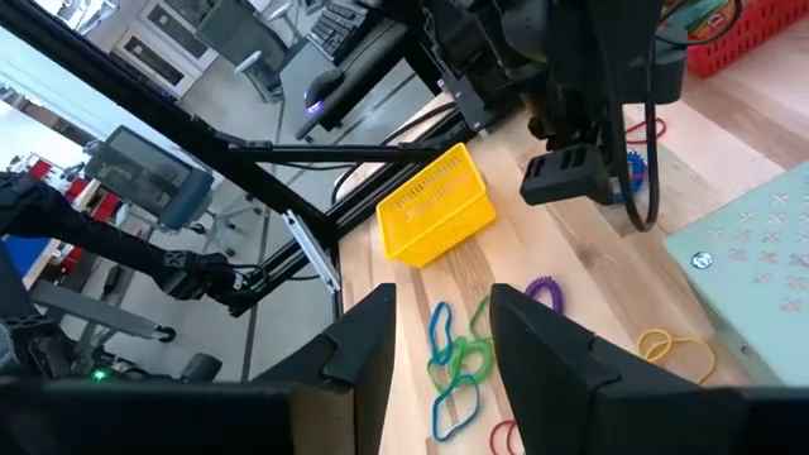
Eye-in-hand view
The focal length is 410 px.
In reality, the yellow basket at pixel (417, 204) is 15.9 cm wide.
